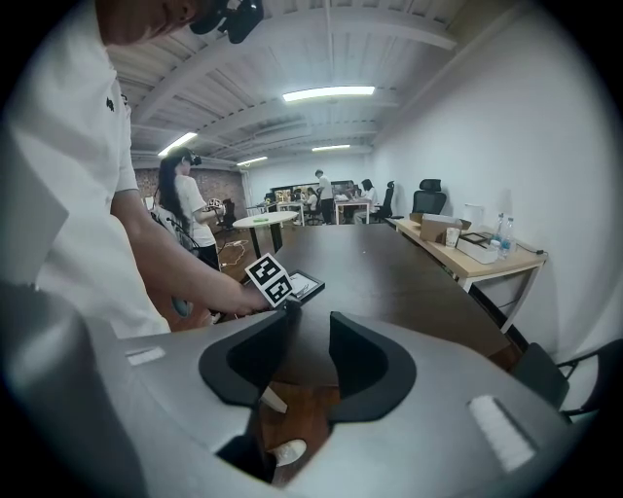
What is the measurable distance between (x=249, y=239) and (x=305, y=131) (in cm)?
293.0

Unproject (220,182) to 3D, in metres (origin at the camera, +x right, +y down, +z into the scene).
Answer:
(-3.221, -2.221, 4.466)

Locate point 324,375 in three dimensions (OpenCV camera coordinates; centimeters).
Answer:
(2.4, 24.8, 22.4)

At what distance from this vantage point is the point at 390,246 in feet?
2.426

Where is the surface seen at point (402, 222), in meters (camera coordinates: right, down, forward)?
(0.797, -0.205, 1.174)

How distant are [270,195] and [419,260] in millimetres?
5409

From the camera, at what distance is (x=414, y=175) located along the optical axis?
2090 millimetres

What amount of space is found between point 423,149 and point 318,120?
2.634 meters

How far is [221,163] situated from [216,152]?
0.582 meters

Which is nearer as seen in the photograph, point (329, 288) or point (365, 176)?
point (329, 288)

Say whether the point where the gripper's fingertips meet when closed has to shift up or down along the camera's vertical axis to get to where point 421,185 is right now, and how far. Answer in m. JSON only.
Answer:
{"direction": "up", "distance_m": 0.866}

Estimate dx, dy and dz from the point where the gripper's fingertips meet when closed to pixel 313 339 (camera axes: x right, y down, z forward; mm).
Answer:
(11, 165, 198)

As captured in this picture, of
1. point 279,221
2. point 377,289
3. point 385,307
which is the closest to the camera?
point 385,307

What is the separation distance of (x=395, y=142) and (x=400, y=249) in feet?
10.027

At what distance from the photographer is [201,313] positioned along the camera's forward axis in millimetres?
1270

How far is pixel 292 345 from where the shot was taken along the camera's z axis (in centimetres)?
29.3

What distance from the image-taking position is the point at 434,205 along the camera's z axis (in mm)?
1507

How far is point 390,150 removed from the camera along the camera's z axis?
9.062 ft

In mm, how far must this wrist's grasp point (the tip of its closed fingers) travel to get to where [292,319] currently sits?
301

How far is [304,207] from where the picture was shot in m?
4.325

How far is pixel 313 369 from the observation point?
23.9 cm

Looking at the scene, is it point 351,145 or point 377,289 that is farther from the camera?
point 351,145

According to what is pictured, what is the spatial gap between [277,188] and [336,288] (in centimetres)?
532.8

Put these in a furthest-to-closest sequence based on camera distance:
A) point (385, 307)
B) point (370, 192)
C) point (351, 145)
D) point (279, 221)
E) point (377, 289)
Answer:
1. point (351, 145)
2. point (370, 192)
3. point (279, 221)
4. point (377, 289)
5. point (385, 307)

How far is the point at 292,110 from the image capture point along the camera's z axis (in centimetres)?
207.0

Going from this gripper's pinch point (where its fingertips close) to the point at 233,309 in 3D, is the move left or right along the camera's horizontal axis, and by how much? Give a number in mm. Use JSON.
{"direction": "left", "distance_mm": 151}

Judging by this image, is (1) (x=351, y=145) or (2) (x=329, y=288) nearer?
(2) (x=329, y=288)
